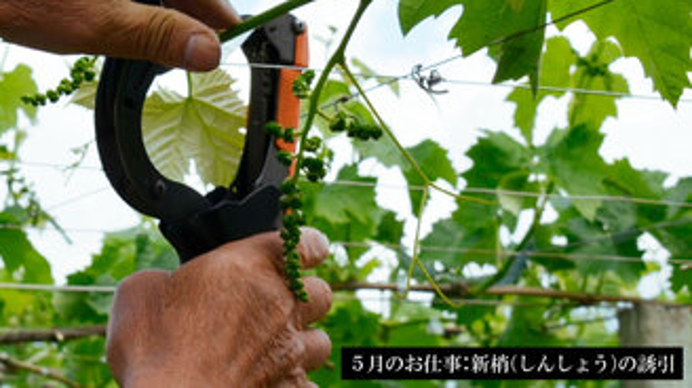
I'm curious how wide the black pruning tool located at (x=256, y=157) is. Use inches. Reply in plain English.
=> Something like 5.0 in.
